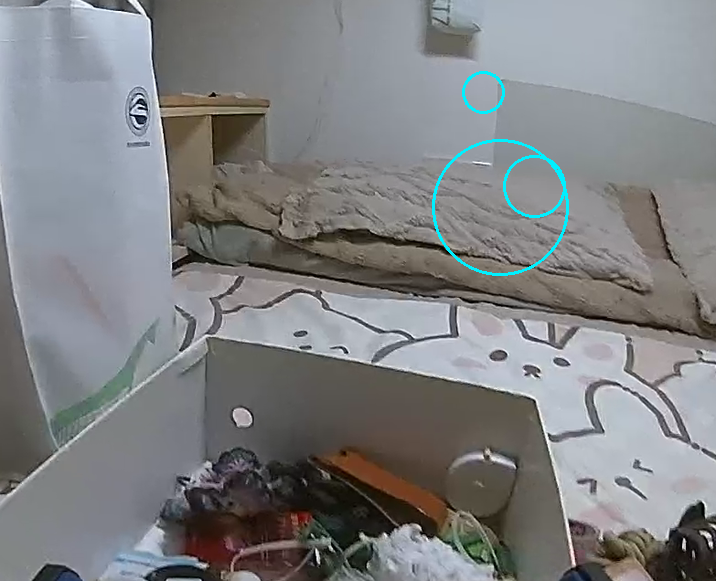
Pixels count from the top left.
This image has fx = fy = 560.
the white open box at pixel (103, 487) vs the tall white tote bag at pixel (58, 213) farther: the tall white tote bag
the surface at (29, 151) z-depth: 34 cm
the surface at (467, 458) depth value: 40 cm
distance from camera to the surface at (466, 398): 40 cm
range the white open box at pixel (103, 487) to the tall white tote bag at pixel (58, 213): 21 cm
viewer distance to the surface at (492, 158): 132 cm
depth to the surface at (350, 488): 37 cm
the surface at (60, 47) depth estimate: 35 cm
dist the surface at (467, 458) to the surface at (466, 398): 4 cm
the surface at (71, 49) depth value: 36 cm
